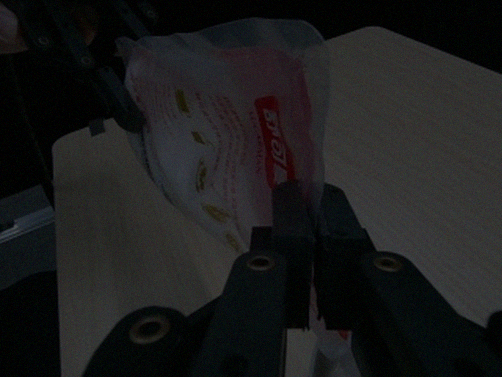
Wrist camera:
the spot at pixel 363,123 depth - 42.3 centimetres
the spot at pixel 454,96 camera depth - 43.0 centimetres
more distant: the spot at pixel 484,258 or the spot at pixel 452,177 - the spot at pixel 452,177
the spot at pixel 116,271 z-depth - 33.1 centimetres
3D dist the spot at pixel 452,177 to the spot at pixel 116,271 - 34.5 centimetres
